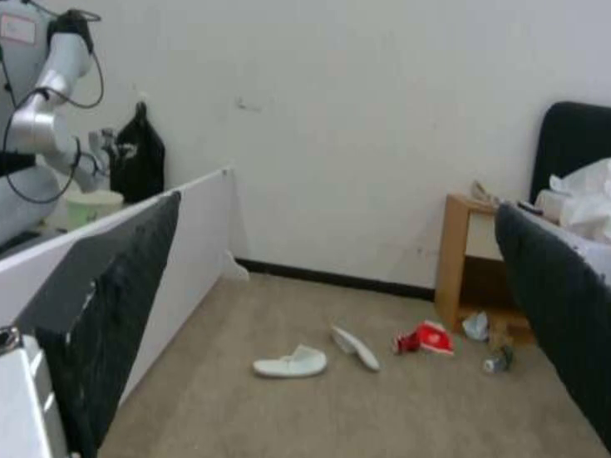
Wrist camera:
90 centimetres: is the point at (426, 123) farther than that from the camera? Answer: Yes
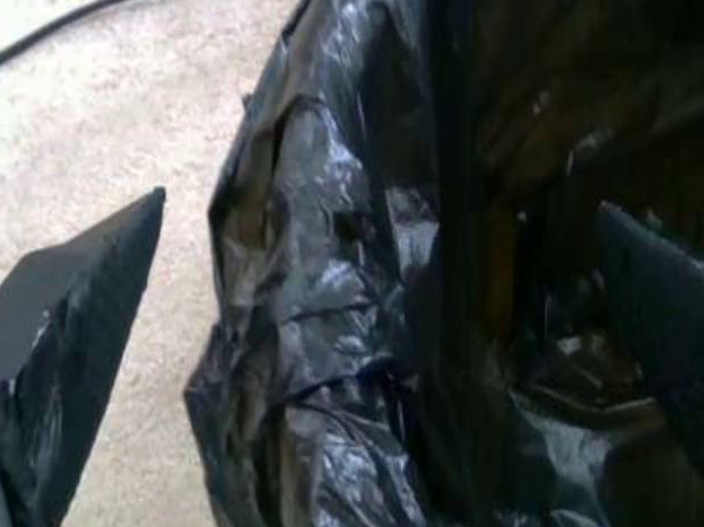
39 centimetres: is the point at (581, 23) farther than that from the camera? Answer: No
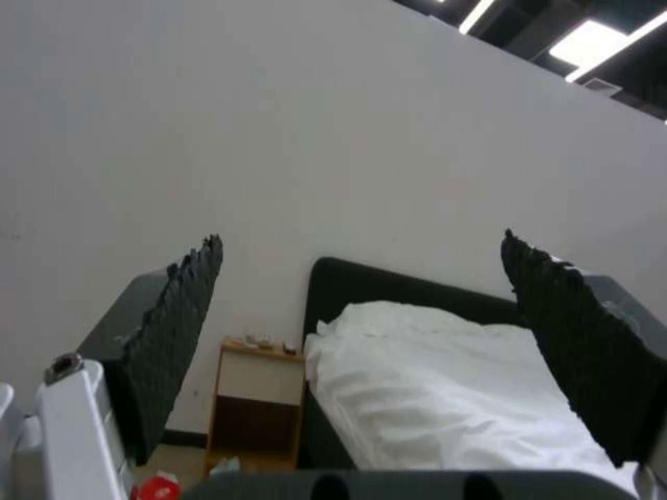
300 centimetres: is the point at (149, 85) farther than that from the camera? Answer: No
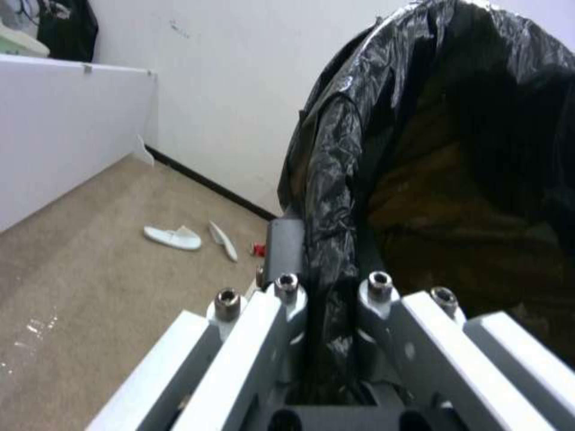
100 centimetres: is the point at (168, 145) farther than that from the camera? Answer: Yes
